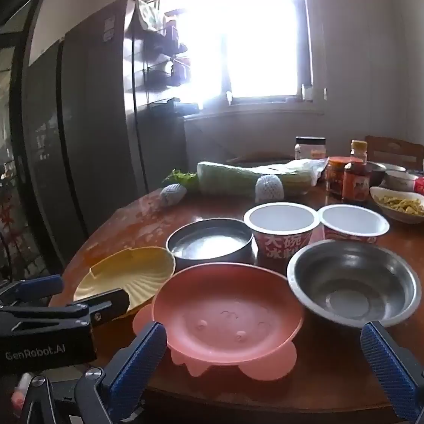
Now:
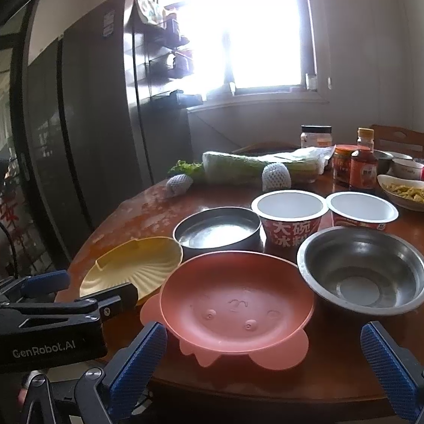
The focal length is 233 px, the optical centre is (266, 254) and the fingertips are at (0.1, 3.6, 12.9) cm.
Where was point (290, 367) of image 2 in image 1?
[278, 378]
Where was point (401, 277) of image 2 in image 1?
[391, 289]
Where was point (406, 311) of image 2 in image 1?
[395, 323]
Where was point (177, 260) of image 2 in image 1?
[169, 271]
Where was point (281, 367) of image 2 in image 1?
[269, 378]
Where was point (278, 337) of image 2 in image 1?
[267, 349]
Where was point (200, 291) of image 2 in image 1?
[192, 301]
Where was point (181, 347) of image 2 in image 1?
[172, 357]
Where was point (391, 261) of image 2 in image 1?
[381, 274]
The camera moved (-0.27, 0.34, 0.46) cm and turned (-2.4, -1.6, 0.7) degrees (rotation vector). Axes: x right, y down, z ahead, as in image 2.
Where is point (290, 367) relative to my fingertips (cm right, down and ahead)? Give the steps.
In image 1: (278, 378)
Lens distortion: too large to triangulate
Depth by eye ≈ 15.2 cm
Right of the camera ≈ 1.7 cm
Down from the camera ≈ 8.0 cm
Offset = (right, down, depth) − fingertips = (1.7, 8.0, 15.2) − (0.1, 3.6, 12.9) = (1.6, 4.4, 2.3) cm
Between the fingers? no
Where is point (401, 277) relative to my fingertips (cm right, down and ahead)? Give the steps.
In image 1: (391, 289)
Lens distortion: too large to triangulate
Depth by eye ≈ 23.5 cm
Right of the camera ≈ 15.6 cm
Down from the camera ≈ 2.6 cm
Offset = (right, down, depth) − fingertips = (15.6, 2.6, 23.5) − (0.1, 3.6, 12.9) = (15.5, -1.0, 10.6) cm
Between the fingers? no
